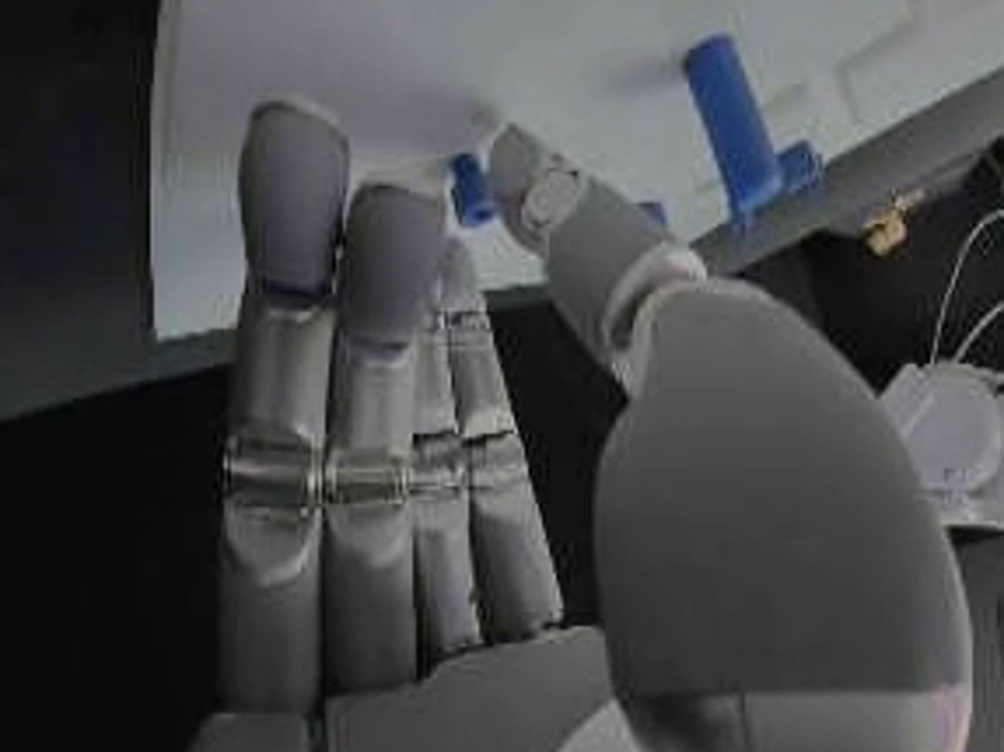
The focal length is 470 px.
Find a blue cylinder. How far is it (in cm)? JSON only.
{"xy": [715, 68], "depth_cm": 12.1}
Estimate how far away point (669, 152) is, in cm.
20.6
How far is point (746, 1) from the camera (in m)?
0.118
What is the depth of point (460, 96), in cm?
11.9
